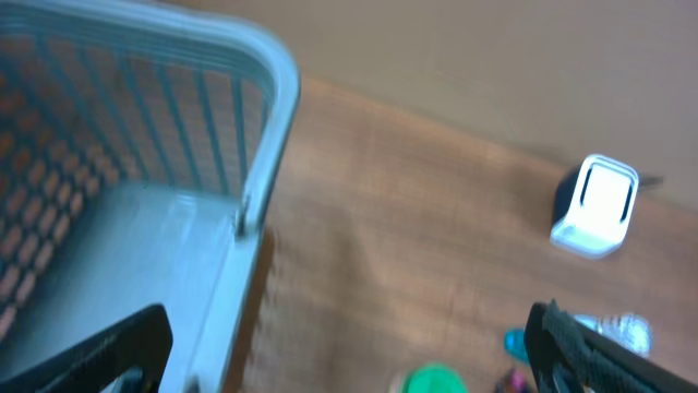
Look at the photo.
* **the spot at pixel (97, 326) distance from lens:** 40.3 centimeters
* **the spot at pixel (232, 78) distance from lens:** 31.1 centimeters
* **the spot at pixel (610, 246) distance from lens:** 52.5 centimeters
